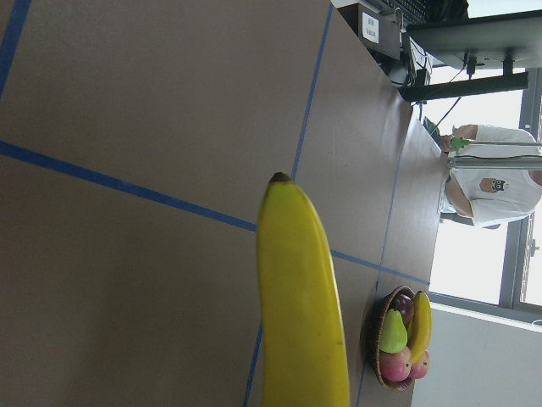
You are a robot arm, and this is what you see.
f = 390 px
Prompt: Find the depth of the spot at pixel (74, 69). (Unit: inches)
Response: around 13.5 inches

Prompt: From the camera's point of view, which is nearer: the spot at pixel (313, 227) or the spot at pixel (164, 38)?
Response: the spot at pixel (313, 227)

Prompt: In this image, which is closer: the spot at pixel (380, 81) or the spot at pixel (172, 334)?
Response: the spot at pixel (172, 334)

